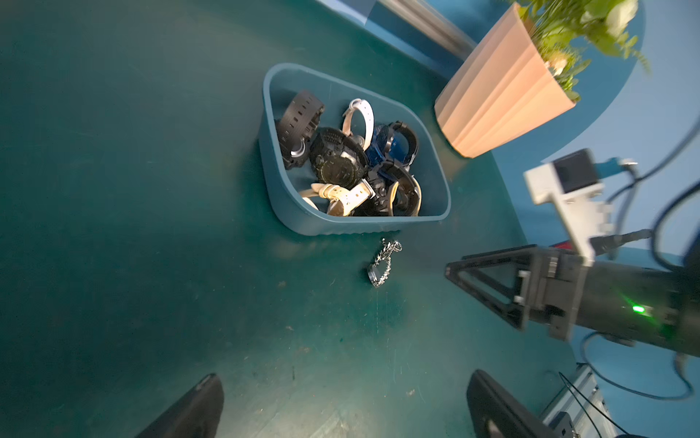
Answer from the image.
(1) what is distance of the point at (x=548, y=95) to the camera
Roughly is fine.
Solution: 397 mm.
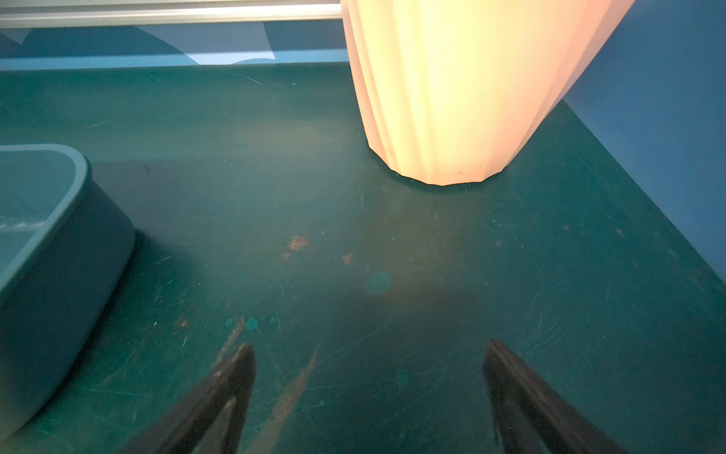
(2) what is distance of the point at (x=404, y=57) to the camera
Roughly is fine.
Solution: 147 mm.
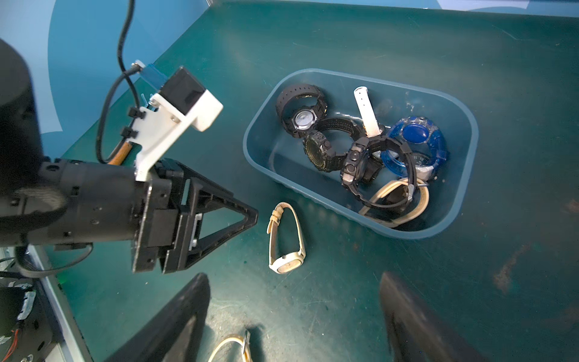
(3) what is distance of the point at (x=520, y=86) to the camera
Roughly is fine.
Solution: 280 mm.
